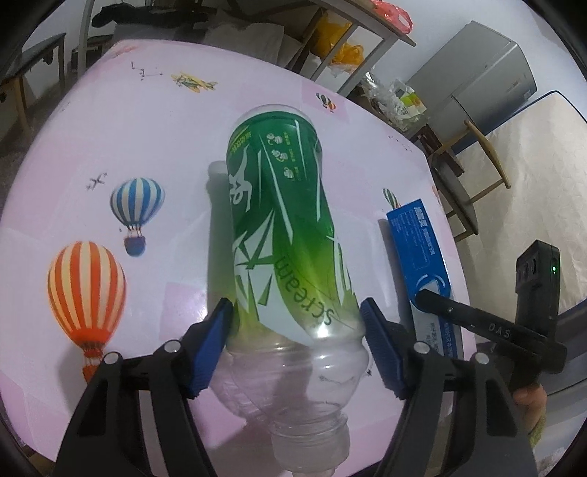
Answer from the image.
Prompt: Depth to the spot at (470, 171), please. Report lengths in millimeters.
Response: 1265 mm.

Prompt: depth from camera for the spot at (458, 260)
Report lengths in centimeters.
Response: 35.0 cm.

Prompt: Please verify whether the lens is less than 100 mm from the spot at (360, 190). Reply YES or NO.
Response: NO.

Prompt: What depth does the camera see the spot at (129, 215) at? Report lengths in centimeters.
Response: 12.1 cm.

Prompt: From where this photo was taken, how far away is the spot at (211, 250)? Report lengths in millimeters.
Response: 143 mm.

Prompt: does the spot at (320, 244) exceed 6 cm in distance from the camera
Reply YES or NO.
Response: YES.

